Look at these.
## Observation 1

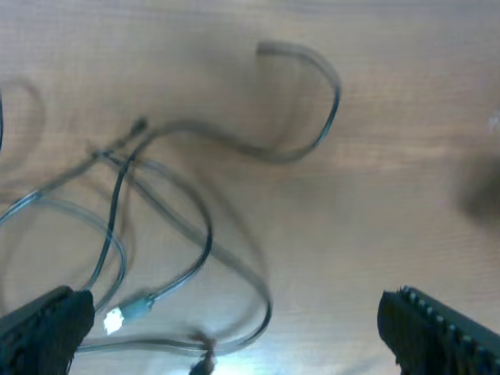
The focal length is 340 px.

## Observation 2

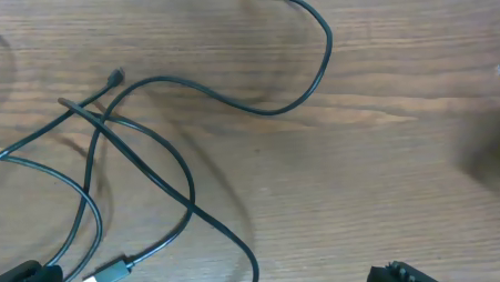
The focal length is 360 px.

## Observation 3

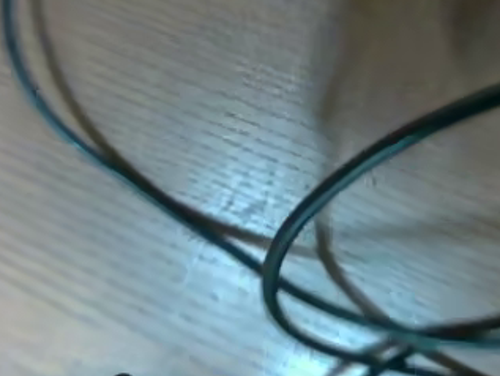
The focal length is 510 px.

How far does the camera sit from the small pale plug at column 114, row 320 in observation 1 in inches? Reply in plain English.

Measured from the camera, the small pale plug at column 114, row 320 in observation 1 is 11.5 inches away.

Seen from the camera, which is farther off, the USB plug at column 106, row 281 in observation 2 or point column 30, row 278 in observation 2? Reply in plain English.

Out of the USB plug at column 106, row 281 in observation 2 and point column 30, row 278 in observation 2, the one further from the camera is the USB plug at column 106, row 281 in observation 2.

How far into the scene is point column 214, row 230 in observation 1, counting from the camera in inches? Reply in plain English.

The z-distance from the camera to point column 214, row 230 in observation 1 is 12.7 inches.

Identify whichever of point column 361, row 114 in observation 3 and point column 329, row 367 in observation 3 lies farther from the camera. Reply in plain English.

Of point column 361, row 114 in observation 3 and point column 329, row 367 in observation 3, the more remote from the camera is point column 329, row 367 in observation 3.

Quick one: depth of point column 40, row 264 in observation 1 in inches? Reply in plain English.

Point column 40, row 264 in observation 1 appears at a camera distance of 11.7 inches.

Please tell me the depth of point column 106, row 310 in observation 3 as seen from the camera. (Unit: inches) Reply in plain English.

Looking through the camera, point column 106, row 310 in observation 3 is about 8.2 inches away.

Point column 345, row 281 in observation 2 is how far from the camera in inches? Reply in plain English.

The camera is separated from point column 345, row 281 in observation 2 by 12.4 inches.

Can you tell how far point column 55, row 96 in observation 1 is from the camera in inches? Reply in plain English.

Point column 55, row 96 in observation 1 appears at a camera distance of 13.4 inches.

